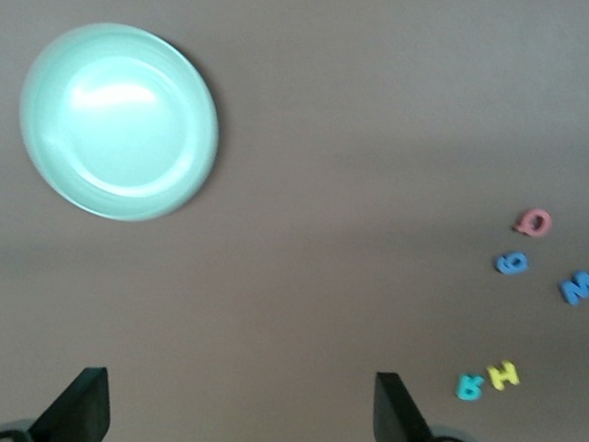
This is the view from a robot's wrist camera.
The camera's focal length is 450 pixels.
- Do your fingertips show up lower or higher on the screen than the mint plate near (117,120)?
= lower
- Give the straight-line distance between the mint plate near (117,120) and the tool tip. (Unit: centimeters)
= 40.1
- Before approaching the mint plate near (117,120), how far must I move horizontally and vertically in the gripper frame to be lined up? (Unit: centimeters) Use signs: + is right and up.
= -15.7, 14.4
